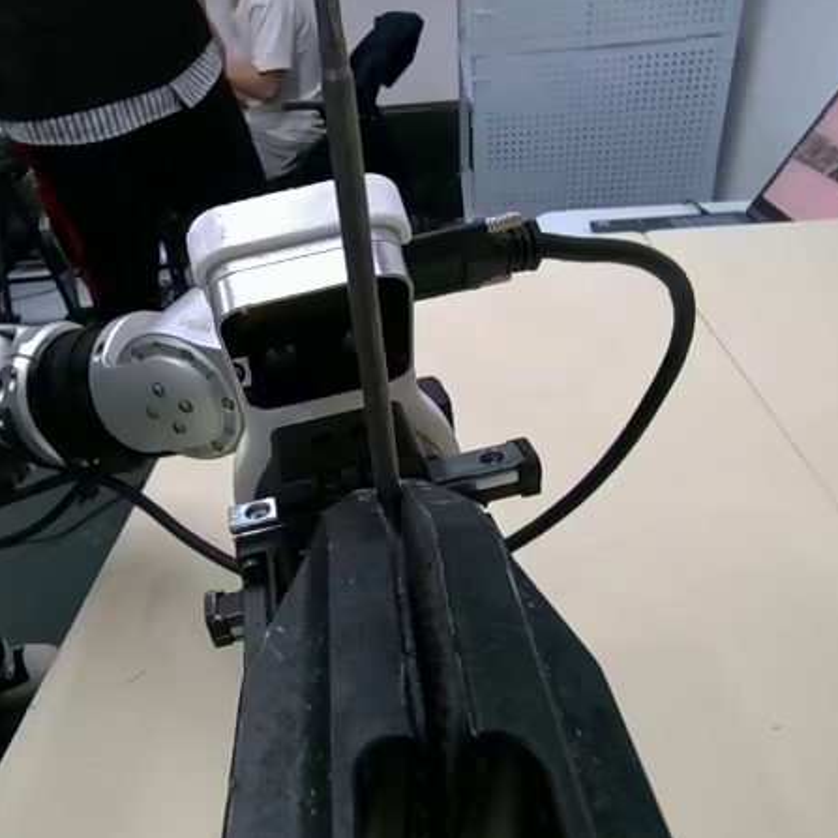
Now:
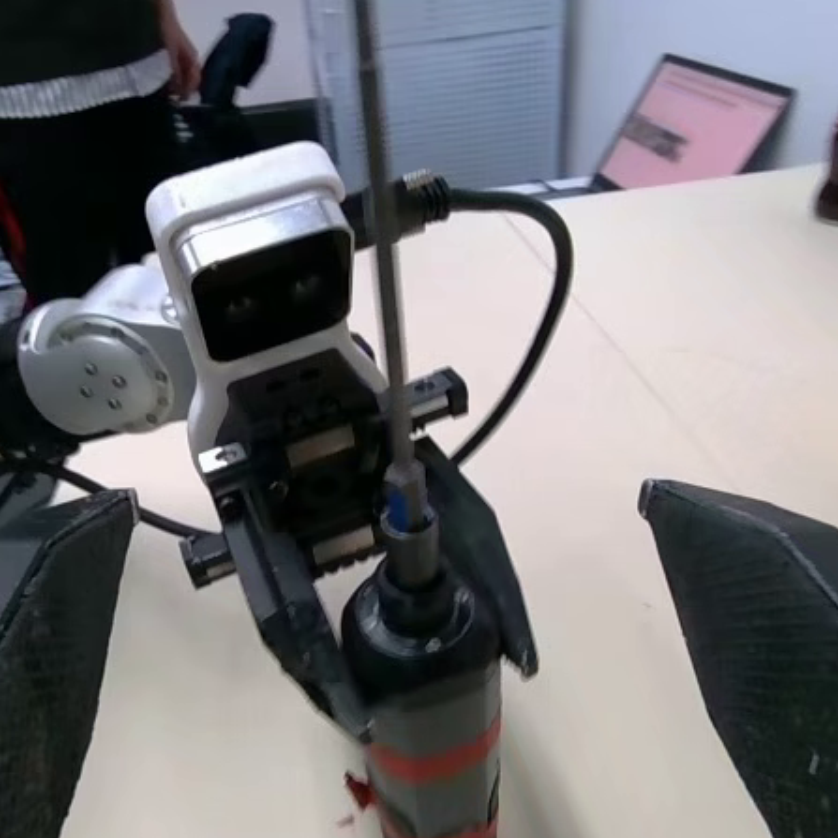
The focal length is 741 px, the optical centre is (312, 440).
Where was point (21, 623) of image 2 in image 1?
on the gripper
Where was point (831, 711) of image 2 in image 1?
on the gripper
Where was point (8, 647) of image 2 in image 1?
on the gripper
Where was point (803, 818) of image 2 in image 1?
on the gripper
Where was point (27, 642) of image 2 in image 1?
on the gripper
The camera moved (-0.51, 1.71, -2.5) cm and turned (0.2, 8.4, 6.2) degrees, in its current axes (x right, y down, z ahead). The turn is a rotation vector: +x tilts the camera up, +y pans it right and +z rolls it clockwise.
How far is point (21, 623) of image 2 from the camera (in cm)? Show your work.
Same point in image 1: it moves with the camera, so can't triangulate
Depth by eye: about 6.7 cm
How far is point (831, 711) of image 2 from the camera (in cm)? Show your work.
Same point in image 1: it moves with the camera, so can't triangulate
Depth by eye: about 6.6 cm
